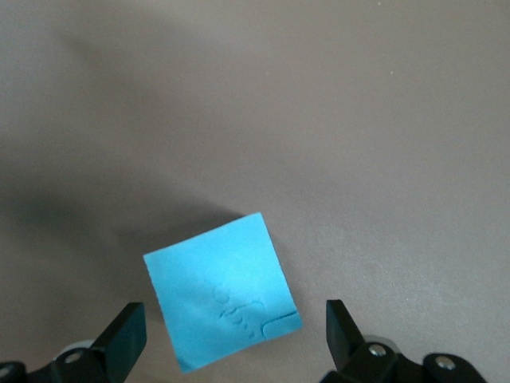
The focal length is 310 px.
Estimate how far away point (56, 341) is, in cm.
19.7
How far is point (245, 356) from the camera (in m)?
0.200
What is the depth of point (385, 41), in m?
0.234
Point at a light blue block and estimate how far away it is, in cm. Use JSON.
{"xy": [220, 283], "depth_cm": 14.9}
